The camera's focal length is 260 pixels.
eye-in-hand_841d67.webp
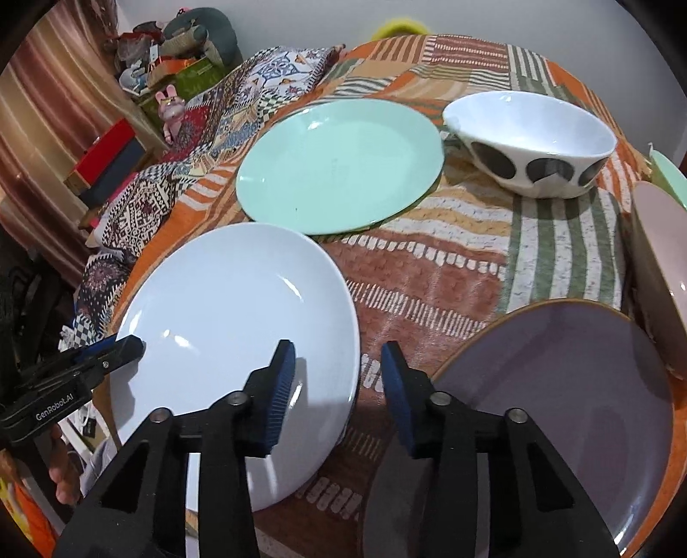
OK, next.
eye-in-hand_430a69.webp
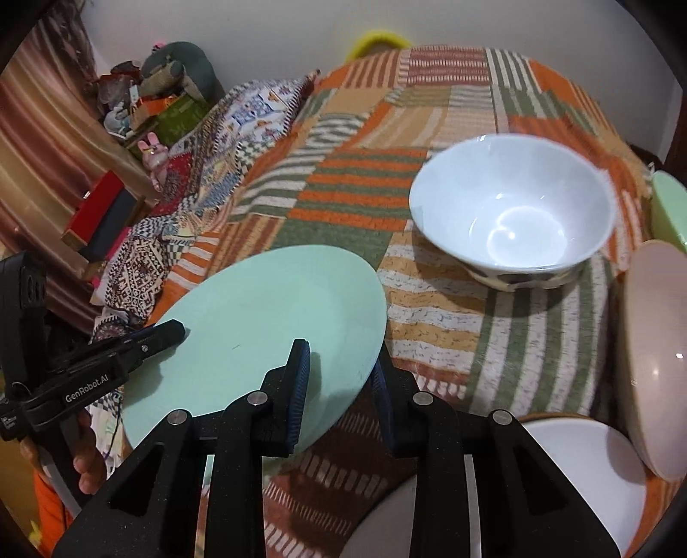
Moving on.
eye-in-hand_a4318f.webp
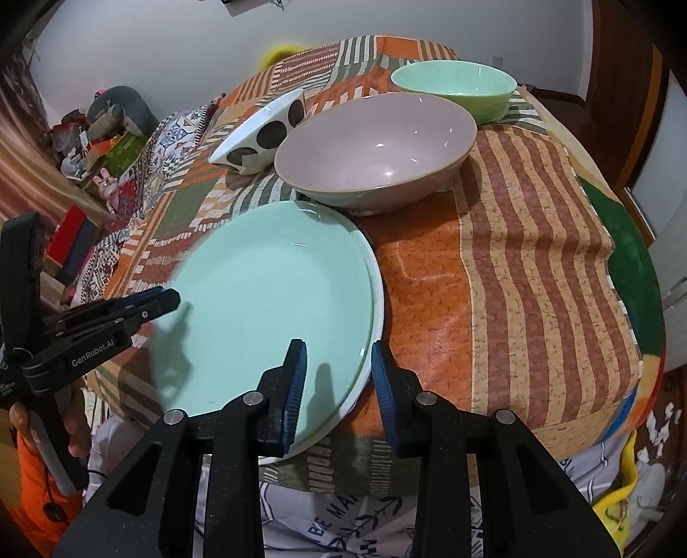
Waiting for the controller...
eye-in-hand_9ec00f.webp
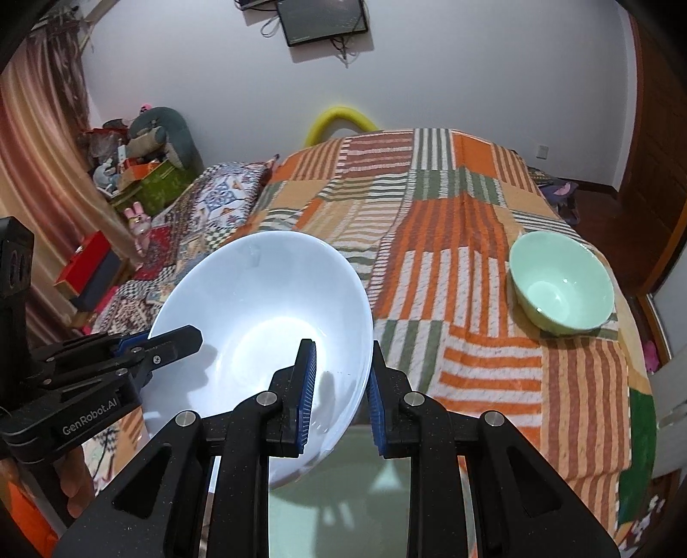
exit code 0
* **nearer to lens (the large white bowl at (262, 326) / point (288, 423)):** Point (288, 423)
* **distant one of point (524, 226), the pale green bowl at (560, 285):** Point (524, 226)
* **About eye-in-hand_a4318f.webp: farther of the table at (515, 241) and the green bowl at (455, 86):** The green bowl
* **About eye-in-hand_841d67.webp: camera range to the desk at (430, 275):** 141 millimetres
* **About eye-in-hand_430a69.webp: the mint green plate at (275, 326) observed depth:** 159 millimetres
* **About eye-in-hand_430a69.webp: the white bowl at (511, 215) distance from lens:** 171 millimetres
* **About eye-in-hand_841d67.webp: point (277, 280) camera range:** 164 millimetres
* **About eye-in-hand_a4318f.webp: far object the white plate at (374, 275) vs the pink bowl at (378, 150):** The pink bowl
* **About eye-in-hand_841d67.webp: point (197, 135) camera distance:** 588 millimetres
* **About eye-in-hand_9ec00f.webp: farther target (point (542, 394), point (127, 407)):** Point (542, 394)
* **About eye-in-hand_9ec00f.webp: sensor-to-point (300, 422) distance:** 72 millimetres
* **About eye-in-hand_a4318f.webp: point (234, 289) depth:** 193 millimetres
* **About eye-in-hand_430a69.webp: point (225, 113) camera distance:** 563 millimetres
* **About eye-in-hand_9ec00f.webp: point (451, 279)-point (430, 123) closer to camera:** Point (451, 279)
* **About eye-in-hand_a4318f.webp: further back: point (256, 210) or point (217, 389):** Point (256, 210)
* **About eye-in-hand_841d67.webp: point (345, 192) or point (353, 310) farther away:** Point (345, 192)
